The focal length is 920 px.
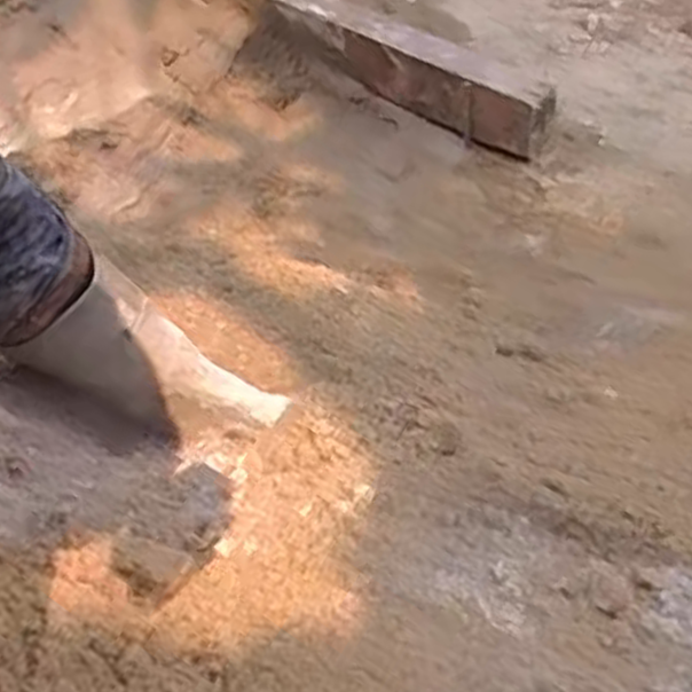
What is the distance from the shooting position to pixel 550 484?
0.927m

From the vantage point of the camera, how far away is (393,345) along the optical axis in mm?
1057

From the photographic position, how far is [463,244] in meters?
1.312

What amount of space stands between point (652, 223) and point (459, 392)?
46.9cm

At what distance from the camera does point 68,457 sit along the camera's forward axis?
78.2 centimetres

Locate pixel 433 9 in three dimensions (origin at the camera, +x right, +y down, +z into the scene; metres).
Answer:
(0.169, -0.649, 1.730)

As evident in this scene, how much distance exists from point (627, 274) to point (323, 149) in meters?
0.539

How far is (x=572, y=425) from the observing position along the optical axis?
3.412ft

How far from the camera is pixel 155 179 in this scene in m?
1.494

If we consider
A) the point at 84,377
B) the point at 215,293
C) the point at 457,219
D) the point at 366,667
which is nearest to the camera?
the point at 366,667

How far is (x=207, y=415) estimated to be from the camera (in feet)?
3.249

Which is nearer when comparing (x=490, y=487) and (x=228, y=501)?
(x=228, y=501)

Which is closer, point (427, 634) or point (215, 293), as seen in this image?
point (427, 634)

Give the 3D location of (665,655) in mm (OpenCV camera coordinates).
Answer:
(287, 277, 837)

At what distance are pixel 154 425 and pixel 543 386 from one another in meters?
0.456

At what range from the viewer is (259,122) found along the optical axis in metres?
1.548

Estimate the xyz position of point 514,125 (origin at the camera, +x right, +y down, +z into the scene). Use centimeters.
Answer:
(25.3, -33.0, 134.9)

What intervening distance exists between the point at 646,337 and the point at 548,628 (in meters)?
0.474

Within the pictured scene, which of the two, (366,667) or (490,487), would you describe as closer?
(366,667)

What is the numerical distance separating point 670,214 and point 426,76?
0.428 metres

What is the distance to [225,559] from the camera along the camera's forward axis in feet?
2.434

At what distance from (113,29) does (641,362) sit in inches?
44.83

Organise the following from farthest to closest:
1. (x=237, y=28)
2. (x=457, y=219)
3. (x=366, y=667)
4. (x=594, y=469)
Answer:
(x=237, y=28) > (x=457, y=219) > (x=594, y=469) > (x=366, y=667)
